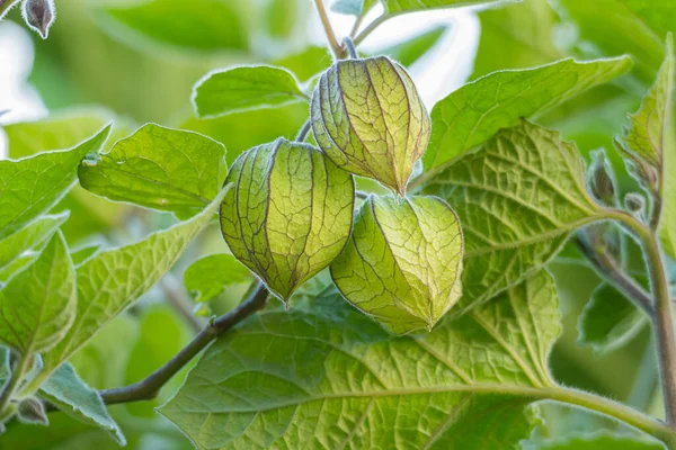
The estimated width of the cape gooseberry husk at pixel <286, 213> is 3 centimetres.
Comparing the green leaf at pixel <508, 102> with the cape gooseberry husk at pixel <286, 213>, the nearer to the camera is the cape gooseberry husk.
As far as I can tell, the branch at pixel <186, 352> is 33 centimetres from the camera.
